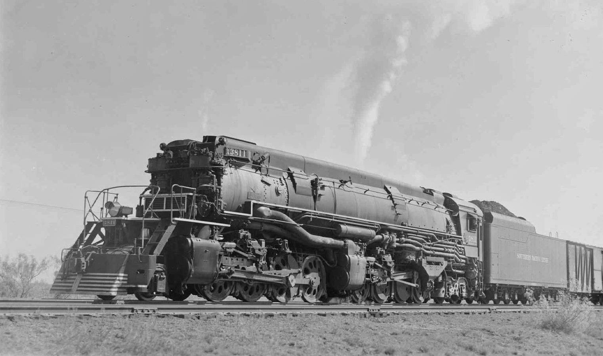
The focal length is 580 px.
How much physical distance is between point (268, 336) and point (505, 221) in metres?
21.4

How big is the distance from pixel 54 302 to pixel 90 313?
3.88 meters

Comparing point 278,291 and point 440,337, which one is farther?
point 278,291

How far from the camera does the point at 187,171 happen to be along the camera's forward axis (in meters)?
16.5

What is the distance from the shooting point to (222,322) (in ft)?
38.0

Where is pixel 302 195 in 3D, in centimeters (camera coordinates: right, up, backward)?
(3, -57, -1831)

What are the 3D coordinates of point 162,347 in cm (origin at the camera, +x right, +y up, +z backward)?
(-216, -263, -902)

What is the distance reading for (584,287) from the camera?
34500 millimetres

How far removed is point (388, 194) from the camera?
2208cm

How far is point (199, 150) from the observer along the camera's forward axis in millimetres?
16250

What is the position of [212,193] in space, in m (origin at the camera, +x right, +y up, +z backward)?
(-2.39, -0.42, -15.74)

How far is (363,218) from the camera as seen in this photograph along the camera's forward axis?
801 inches

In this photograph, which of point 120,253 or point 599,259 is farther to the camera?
point 599,259

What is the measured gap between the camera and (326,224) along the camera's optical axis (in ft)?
62.3

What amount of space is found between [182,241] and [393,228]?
30.0 feet

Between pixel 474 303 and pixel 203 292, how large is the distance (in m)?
21.1

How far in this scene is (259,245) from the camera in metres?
16.9

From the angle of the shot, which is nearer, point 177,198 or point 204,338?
point 204,338

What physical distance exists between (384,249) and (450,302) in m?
7.88

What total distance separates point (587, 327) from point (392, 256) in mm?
7047

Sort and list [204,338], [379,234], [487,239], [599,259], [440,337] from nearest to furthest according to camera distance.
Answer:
1. [204,338]
2. [440,337]
3. [379,234]
4. [487,239]
5. [599,259]

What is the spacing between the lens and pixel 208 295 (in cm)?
1597

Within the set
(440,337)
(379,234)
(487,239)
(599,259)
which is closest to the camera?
(440,337)
